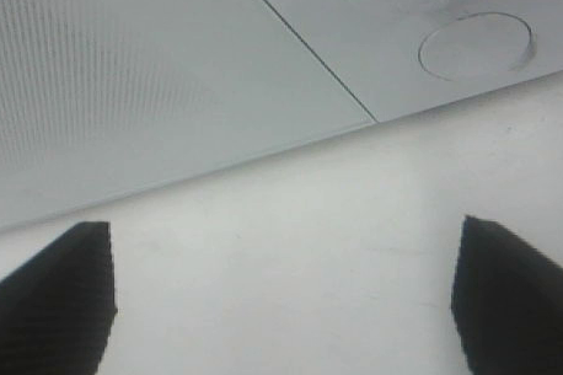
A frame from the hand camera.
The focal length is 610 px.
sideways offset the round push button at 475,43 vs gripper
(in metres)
That's 0.065 m right.
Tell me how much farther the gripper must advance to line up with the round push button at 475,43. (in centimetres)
About 9.1 cm.
